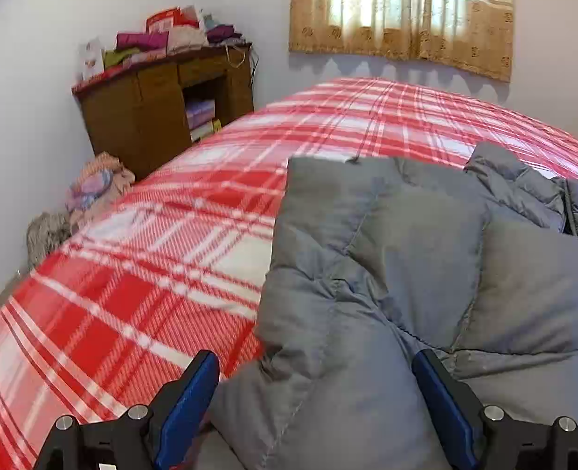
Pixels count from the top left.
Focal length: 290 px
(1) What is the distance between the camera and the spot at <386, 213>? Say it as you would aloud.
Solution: fifteen centimetres
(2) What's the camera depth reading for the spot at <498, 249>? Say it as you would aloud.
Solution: thirteen centimetres
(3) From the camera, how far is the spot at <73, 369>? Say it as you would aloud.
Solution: twelve centimetres
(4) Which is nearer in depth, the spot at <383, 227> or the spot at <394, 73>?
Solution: the spot at <383, 227>
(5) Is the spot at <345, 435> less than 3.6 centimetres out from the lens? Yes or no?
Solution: no
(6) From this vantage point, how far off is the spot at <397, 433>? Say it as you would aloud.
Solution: seven centimetres
